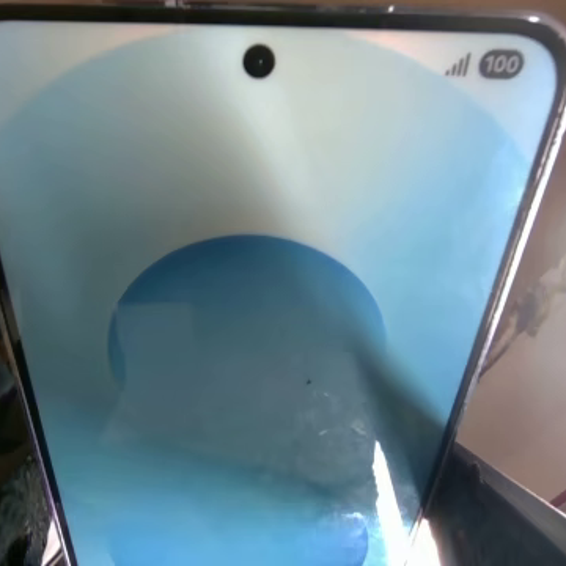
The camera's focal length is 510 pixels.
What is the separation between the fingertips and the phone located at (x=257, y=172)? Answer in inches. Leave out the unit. 2.2
